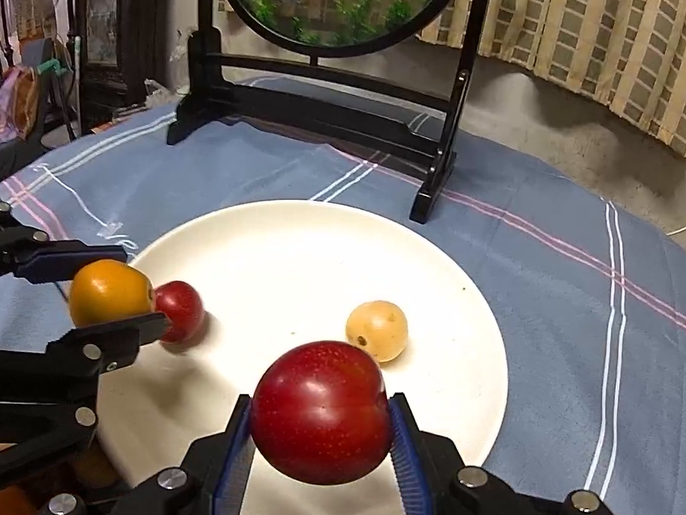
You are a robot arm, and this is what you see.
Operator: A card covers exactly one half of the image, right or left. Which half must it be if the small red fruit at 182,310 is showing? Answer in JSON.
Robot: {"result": "right"}
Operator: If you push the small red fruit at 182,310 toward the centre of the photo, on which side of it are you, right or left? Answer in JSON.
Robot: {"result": "left"}
